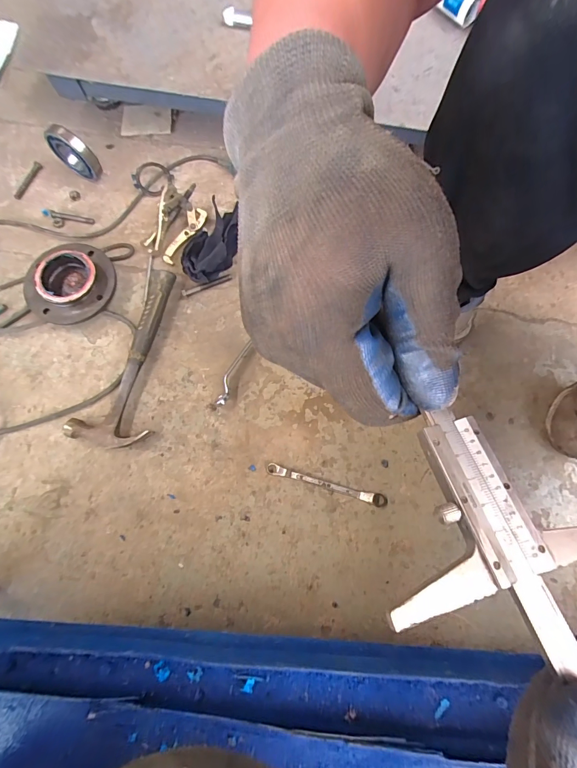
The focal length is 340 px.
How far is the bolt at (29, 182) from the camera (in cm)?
69.3
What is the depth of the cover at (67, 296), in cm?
61.5
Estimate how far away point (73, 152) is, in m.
0.641
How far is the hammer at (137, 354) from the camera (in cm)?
59.7
